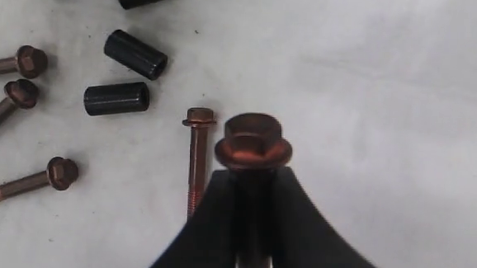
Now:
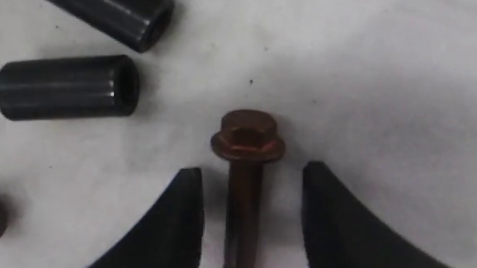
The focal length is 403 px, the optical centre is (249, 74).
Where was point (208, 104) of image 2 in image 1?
[183, 107]
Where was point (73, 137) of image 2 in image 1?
[115, 126]
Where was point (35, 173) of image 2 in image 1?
[95, 146]
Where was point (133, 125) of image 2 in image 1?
[145, 119]
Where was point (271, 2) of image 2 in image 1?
[214, 57]
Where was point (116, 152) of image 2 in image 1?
[137, 133]
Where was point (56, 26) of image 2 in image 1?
[110, 70]
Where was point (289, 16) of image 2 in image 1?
[222, 63]
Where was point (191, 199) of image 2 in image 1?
on the gripper
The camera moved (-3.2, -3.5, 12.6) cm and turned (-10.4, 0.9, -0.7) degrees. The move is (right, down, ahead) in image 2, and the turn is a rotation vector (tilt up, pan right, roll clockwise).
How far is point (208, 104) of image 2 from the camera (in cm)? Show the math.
In image 1: (183, 107)
Lens distortion: small
Without the rotation = (183, 107) rotated by (10.4, -0.9, 0.7) degrees = (176, 33)
Shift in y = 33 - 104 = -71 px
Pixels from centre = 33 - 74 = -41 px
Depth = (focal length × move down - pixels from centre × move ahead) / shift = (403 × (-3.5) - (-41) × 12.6) / (-71) = (-1410.5 - (-516.6)) / (-71) = -893.9 / (-71) = 12.6 cm
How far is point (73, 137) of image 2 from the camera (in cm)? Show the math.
In image 1: (115, 126)
Lens distortion: small
Without the rotation = (115, 126) rotated by (10.4, -0.9, 0.7) degrees = (109, 51)
Shift in y = 51 - 137 = -86 px
Pixels from centre = 51 - 74 = -23 px
Depth = (focal length × move down - pixels from centre × move ahead) / shift = (403 × (-3.5) - (-23) × 12.6) / (-86) = (-1410.5 - (-289.8)) / (-86) = -1120.7 / (-86) = 13.0 cm
